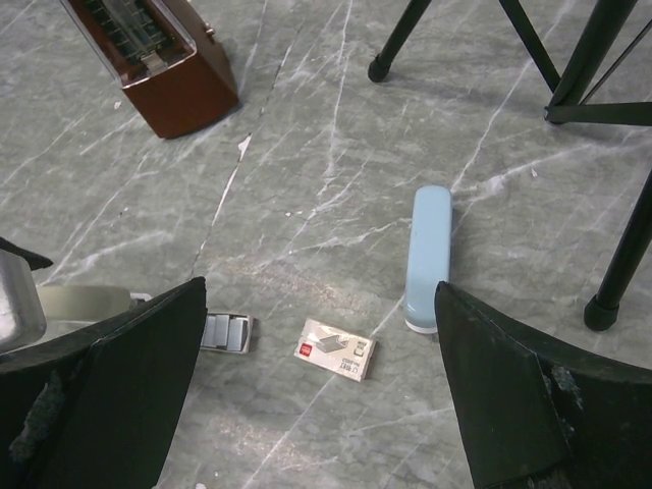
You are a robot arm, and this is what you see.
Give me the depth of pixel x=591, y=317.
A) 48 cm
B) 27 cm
B) 27 cm

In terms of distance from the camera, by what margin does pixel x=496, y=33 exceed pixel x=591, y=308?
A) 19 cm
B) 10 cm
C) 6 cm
B) 10 cm

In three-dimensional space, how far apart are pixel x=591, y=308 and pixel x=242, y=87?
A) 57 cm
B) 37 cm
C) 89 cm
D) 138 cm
B) 37 cm

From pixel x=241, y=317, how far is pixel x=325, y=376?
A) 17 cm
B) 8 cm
B) 8 cm

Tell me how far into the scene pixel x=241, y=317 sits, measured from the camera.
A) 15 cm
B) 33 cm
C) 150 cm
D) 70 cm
B) 33 cm

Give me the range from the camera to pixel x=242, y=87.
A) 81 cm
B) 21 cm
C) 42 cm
C) 42 cm

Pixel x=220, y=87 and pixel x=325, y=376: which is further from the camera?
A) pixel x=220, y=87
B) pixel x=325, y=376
A) pixel x=220, y=87

